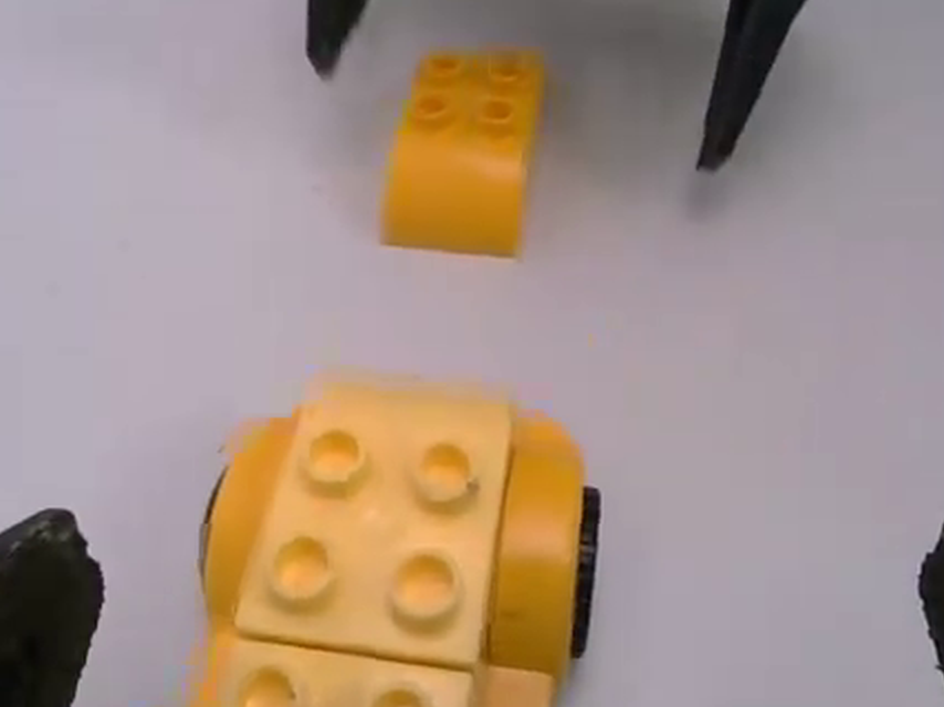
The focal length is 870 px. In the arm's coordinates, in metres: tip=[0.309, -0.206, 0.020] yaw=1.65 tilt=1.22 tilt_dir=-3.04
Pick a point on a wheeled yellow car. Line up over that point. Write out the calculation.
Wheeled yellow car: pixel (374, 560)
Going straight down, the gripper lands at: (523, 667)
Offset right in the image ≈ -0.019 m
Offset up in the image ≈ 0.010 m
Image right, in the arm's axes = (cos(yaw), sin(yaw)) = (cos(1.65), sin(1.65)) = (-0.079, 0.997)
Image up, in the arm's axes = (-sin(yaw), cos(yaw)) = (-0.997, -0.079)
Move = offset right × image right + offset up × image up = -0.019 × (-0.079, 0.997) + 0.010 × (-0.997, -0.079) = (-0.008, -0.020) m
Target = tip + move = (0.309, -0.206) + (-0.008, -0.020) = (0.301, -0.226) m
Length of the move = √((-0.008)² + (-0.020)²) = 0.022 m
Already lined up (within 0.02 m)? 0.022 ≥ 0.02, so no
